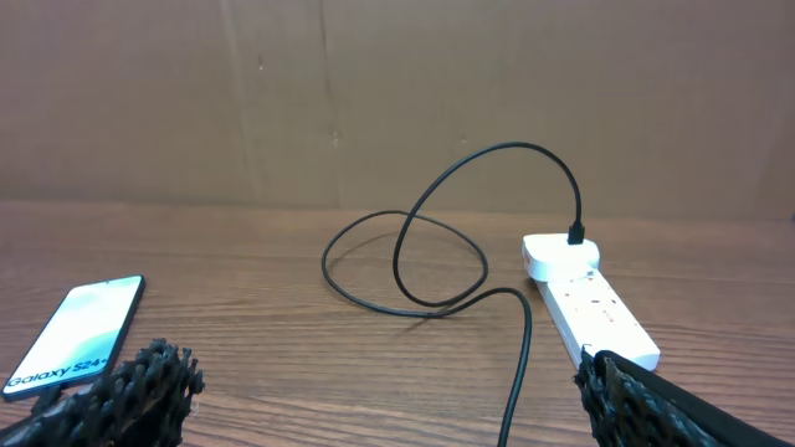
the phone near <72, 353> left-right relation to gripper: Left
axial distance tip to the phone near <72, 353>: 20 cm
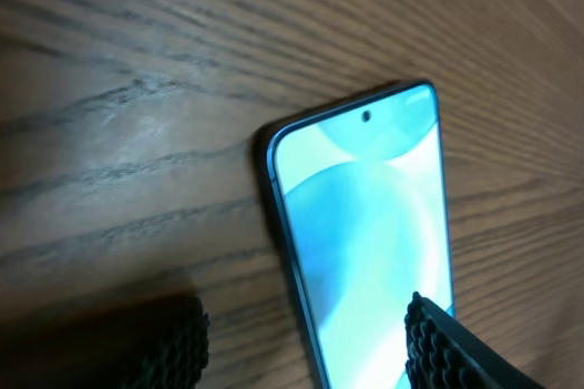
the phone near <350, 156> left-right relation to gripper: Right
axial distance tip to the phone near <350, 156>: 3 cm
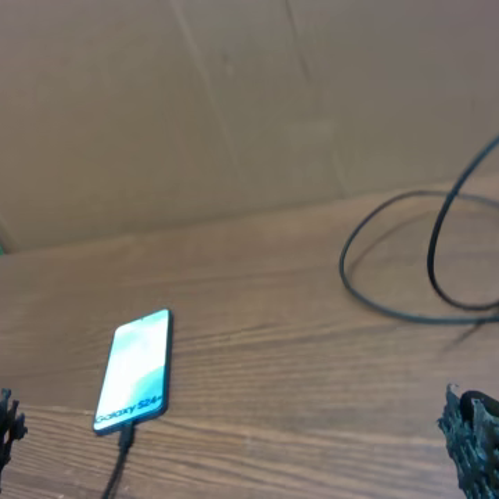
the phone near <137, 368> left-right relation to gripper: Left
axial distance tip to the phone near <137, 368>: 31 cm
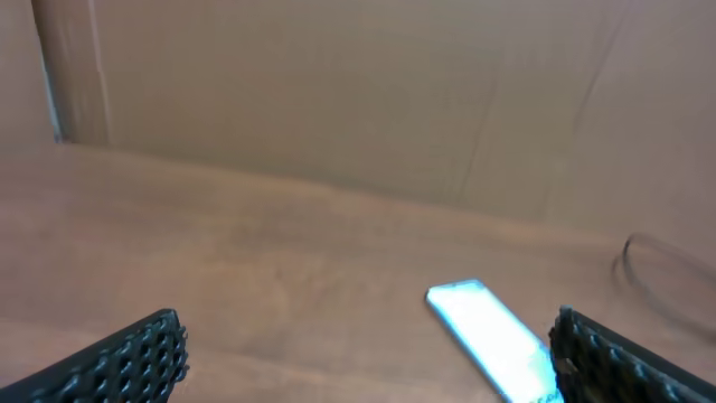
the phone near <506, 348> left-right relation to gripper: Right
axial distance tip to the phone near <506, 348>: 18 cm
